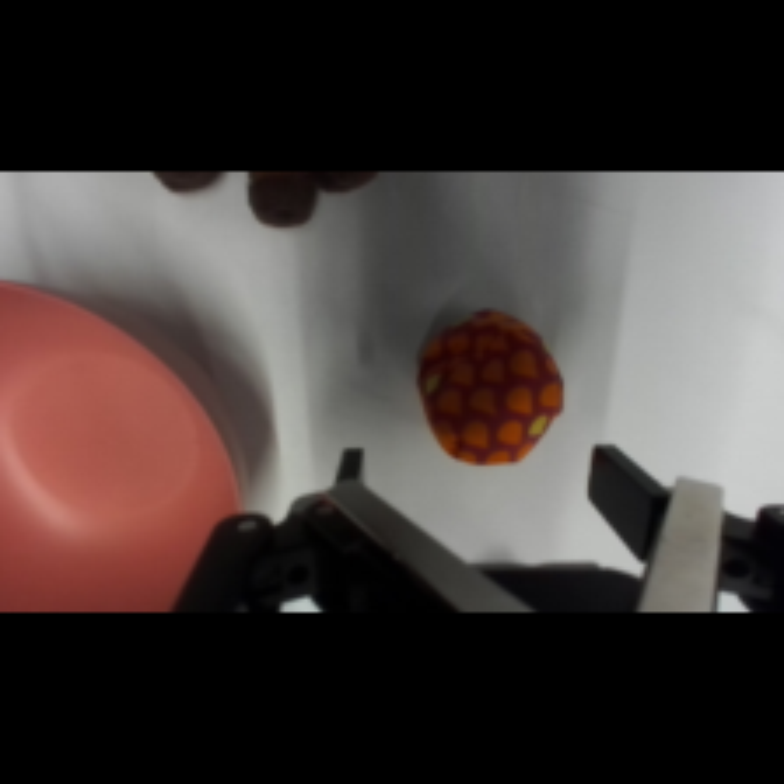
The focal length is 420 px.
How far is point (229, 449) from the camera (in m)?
0.162
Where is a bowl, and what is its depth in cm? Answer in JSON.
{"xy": [96, 474], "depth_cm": 22.2}
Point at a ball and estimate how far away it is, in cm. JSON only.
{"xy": [491, 386], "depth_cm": 16.4}
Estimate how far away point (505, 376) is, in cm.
16.3
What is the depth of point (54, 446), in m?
0.216
